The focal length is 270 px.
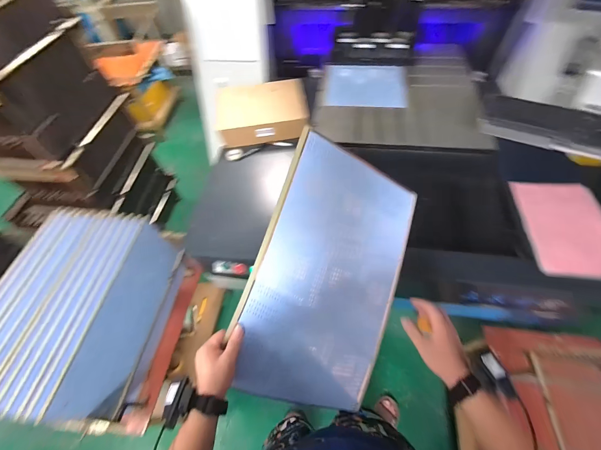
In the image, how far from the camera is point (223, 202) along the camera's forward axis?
3.378 feet

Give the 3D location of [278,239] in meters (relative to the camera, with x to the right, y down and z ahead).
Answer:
(-0.040, 0.027, 0.506)

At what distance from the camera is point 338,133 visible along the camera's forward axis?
1.05m

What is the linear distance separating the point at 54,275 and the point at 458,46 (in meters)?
1.86

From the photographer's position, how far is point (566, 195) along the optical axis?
0.85 m

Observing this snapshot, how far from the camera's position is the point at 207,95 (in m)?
1.25

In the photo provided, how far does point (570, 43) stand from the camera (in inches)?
36.17

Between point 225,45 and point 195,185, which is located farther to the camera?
point 195,185

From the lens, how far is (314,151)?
1.738ft

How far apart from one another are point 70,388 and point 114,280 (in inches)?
9.99

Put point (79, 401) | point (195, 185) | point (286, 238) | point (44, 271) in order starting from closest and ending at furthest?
point (286, 238), point (79, 401), point (44, 271), point (195, 185)

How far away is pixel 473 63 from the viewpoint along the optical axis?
136.9 cm

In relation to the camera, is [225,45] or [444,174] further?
[225,45]

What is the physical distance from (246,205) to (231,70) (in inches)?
24.22

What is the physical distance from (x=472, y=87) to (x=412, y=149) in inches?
25.54

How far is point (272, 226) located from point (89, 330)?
571 millimetres

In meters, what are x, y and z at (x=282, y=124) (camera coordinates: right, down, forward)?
(-0.065, -0.371, 1.014)

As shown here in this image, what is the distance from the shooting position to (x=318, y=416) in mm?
1292

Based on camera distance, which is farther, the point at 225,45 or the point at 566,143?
the point at 225,45

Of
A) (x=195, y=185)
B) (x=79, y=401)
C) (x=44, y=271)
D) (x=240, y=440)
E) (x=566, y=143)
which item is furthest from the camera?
(x=195, y=185)

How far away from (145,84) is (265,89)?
1.79 metres

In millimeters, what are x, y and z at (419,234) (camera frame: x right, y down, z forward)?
(384, 32, 886)

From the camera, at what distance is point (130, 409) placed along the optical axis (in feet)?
2.71
